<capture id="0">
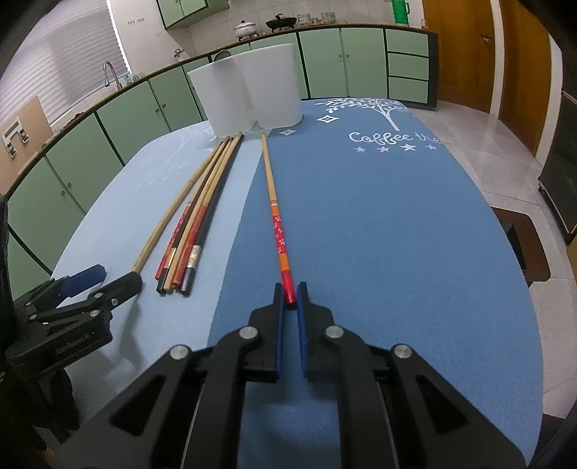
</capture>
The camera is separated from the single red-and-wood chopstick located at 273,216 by seventeen centimetres.
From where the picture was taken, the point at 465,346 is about eight centimetres away.
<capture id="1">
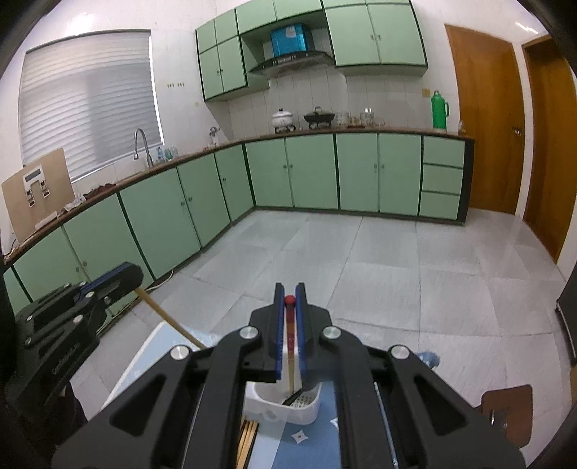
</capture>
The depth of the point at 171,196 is one hundred forty-one centimetres.
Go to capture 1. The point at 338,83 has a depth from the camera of one hundred eighty-five centimetres.
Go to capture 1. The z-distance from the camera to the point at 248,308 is one hundred sixteen centimetres.
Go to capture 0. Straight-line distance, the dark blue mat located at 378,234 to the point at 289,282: seven centimetres.
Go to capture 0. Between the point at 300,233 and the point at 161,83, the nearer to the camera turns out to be the point at 300,233.
